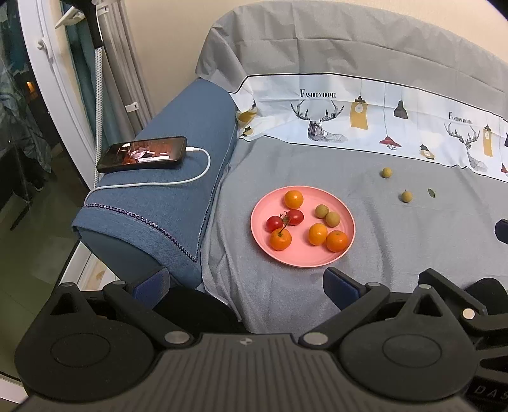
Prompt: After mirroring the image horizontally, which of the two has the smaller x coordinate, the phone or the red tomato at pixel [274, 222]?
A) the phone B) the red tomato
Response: B

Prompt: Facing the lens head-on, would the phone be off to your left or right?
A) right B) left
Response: A

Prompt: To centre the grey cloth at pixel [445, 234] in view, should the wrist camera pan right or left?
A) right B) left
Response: A

